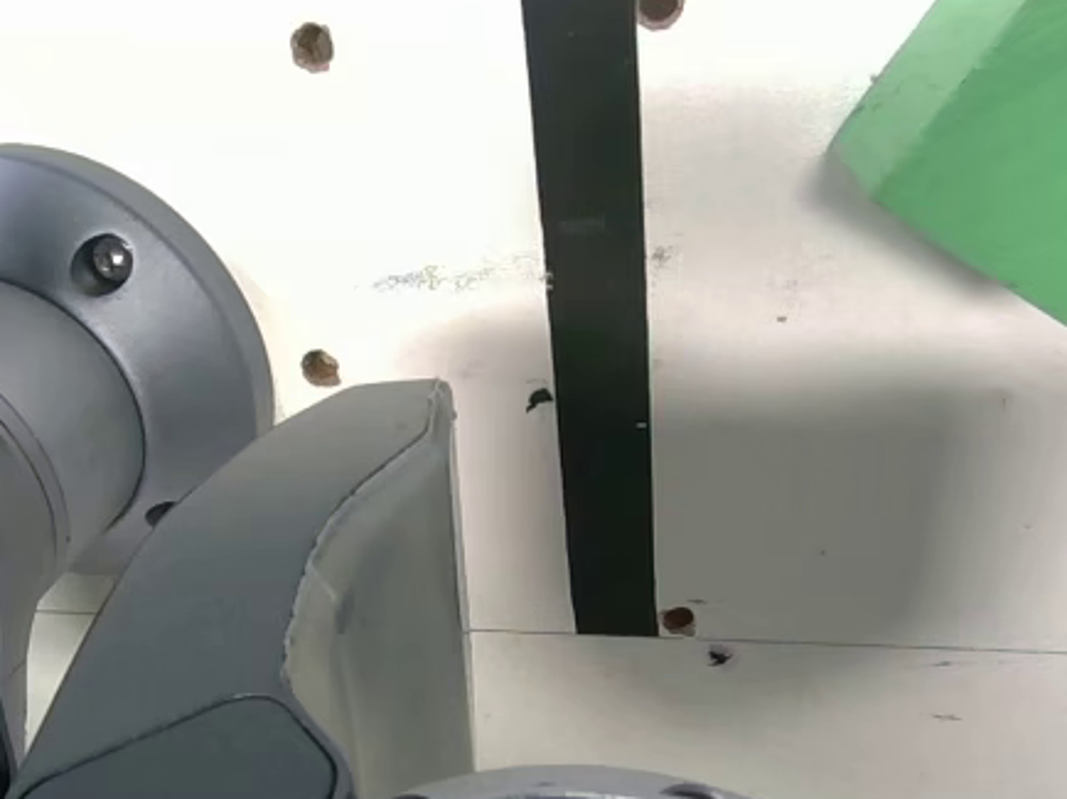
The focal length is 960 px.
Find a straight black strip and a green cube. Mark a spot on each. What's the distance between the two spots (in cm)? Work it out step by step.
Straight black strip: at (581, 47), depth ≈ 17.3 cm
Green cube: at (1046, 126), depth ≈ 12.9 cm
Offset across the image ≈ 6.4 cm
Depth offset = 17.3 - 12.9 = 4.4 cm
Distance = √(offset across the image² + depth offset²) = √(6.4² + 4.4²) = 7.8 cm
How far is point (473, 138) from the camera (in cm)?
18.5
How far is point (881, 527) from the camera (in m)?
0.207
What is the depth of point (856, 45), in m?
0.164
